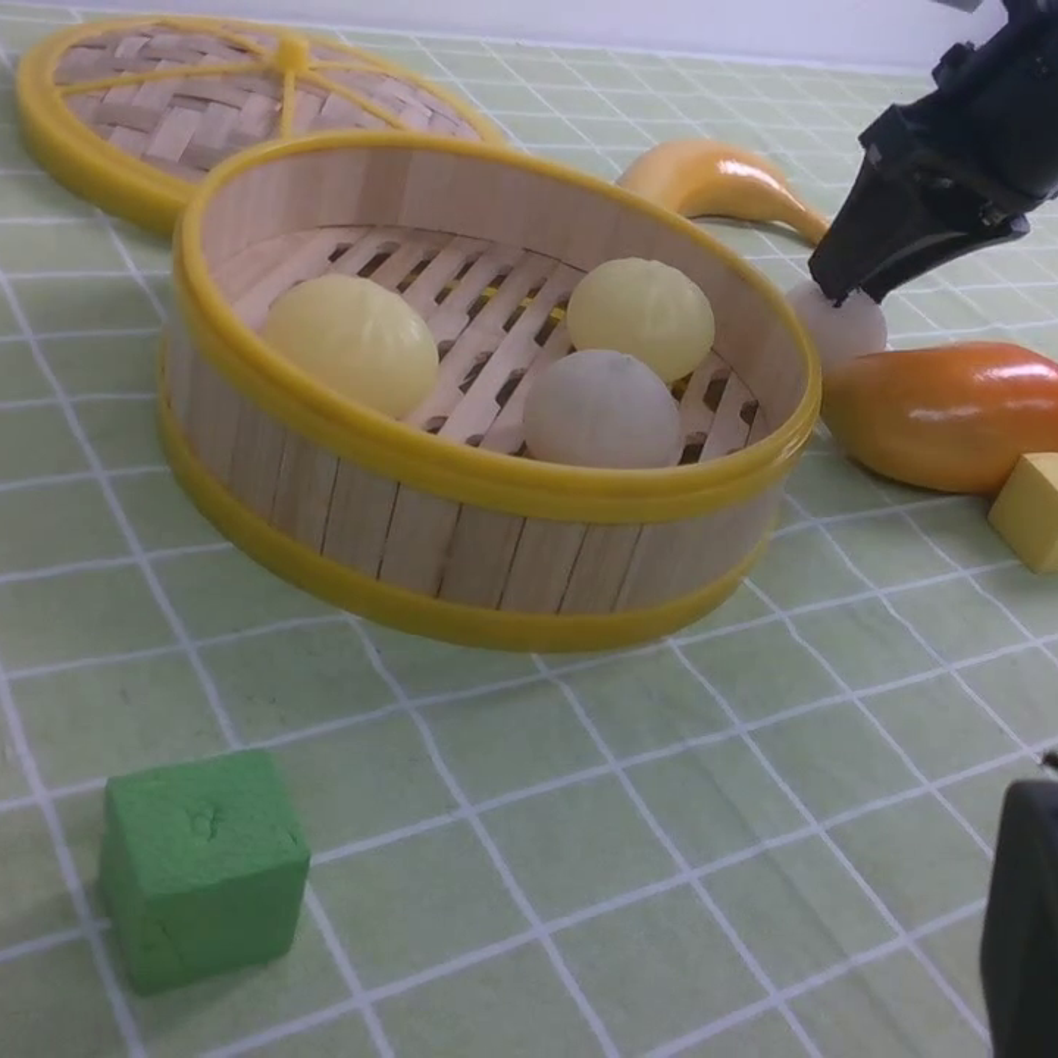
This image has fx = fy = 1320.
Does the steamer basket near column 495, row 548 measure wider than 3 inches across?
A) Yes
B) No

A

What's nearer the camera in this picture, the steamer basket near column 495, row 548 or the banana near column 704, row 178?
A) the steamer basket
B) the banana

A

